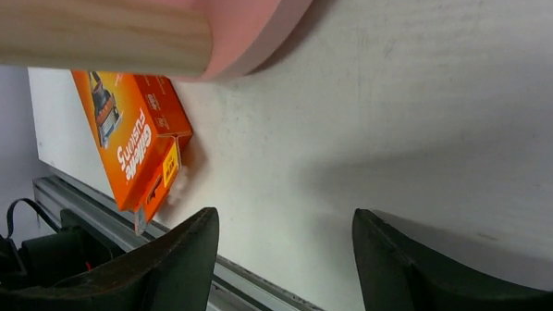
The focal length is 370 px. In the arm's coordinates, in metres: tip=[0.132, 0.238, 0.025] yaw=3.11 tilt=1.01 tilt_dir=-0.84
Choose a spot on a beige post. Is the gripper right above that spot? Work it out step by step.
Beige post: pixel (49, 23)
Spot straight below the gripper: (317, 200)
Error right in the picture ≈ -0.037 m
Error up in the picture ≈ 0.069 m
Picture right, in the arm's axes = (cos(yaw), sin(yaw)) = (cos(3.11), sin(3.11)) = (-1.000, 0.032)
Picture up, in the arm's axes = (-sin(yaw), cos(yaw)) = (-0.032, -1.000)
Move = error right × picture right + error up × picture up = -0.037 × (-1.000, 0.032) + 0.069 × (-0.032, -1.000) = (0.035, -0.070) m
Target = tip + move = (0.132, 0.238) + (0.035, -0.070) = (0.167, 0.168) m
Length of the move = √(0.035² + (-0.070)²) = 0.078 m
Lined up (within 0.02 m)? 0.078 ≥ 0.02, so no
